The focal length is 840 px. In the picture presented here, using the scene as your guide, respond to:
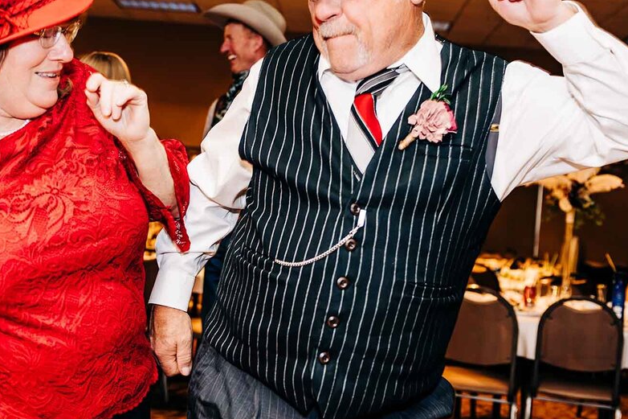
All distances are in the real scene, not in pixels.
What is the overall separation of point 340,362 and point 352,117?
1.47 ft

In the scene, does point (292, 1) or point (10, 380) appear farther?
point (292, 1)

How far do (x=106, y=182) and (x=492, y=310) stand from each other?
3273 millimetres

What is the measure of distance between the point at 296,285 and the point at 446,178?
1.07 ft

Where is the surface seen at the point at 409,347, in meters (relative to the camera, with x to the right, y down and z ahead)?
(0.17, 0.24, 1.52)

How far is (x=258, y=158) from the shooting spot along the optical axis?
64.0 inches

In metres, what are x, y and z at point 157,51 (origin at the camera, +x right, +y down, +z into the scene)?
(-2.20, -2.21, 11.66)

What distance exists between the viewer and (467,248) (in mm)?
1574

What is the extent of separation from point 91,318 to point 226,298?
0.91ft

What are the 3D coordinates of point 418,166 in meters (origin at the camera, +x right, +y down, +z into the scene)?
(0.18, -0.08, 1.48)

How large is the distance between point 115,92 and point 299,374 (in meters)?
0.62

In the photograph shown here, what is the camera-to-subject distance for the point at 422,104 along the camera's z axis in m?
1.50

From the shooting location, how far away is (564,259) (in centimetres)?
631

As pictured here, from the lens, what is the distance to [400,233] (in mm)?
1479

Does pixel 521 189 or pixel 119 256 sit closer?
pixel 119 256

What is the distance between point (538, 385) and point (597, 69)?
353 cm

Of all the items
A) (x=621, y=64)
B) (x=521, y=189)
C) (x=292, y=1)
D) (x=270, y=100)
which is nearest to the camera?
(x=621, y=64)

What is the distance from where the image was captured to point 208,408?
1.62m

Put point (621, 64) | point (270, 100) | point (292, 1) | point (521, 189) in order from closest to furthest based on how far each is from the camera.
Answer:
point (621, 64), point (270, 100), point (292, 1), point (521, 189)

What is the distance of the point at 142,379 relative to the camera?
170cm

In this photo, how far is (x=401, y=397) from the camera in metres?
1.53

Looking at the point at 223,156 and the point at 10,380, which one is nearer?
the point at 10,380

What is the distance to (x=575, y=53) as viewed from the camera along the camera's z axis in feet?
4.52
